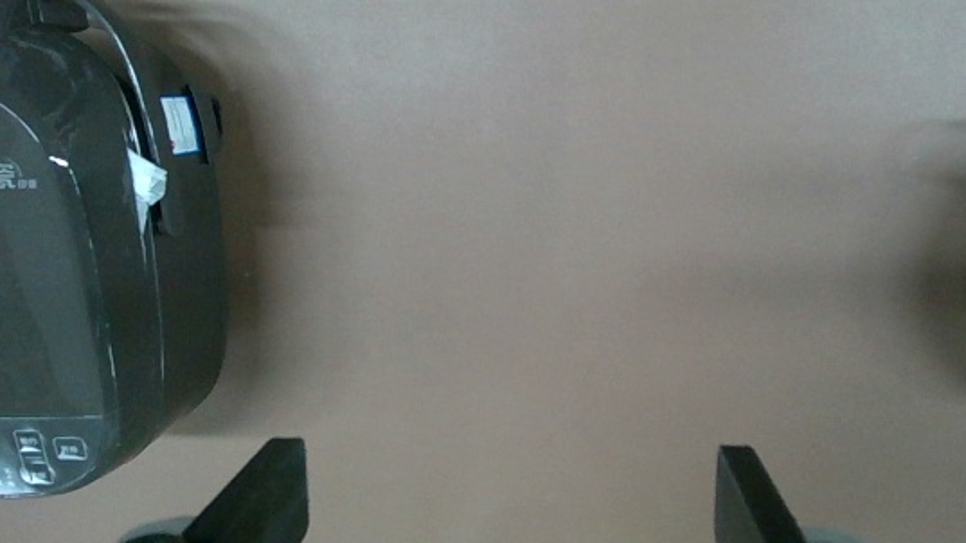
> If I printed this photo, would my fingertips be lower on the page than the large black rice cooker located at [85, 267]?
Yep
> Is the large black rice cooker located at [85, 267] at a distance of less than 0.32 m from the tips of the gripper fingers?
Nope
